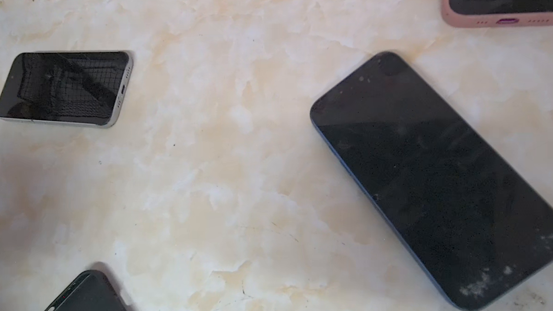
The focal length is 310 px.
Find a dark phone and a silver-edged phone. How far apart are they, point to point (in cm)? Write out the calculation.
Dark phone: pixel (443, 184), depth ≈ 17.9 cm
Silver-edged phone: pixel (65, 88), depth ≈ 29.6 cm
Gap across the image ≈ 30.1 cm
Depth gap = 29.6 − 17.9 = 11.7 cm
Straight-line distance = √(gap across the image² + depth gap²) = √(30.1² + 11.7²) = 32.3 cm
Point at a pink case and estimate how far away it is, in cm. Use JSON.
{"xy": [537, 20], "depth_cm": 19.4}
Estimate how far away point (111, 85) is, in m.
0.281
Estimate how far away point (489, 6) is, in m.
0.201
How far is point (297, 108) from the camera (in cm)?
22.9
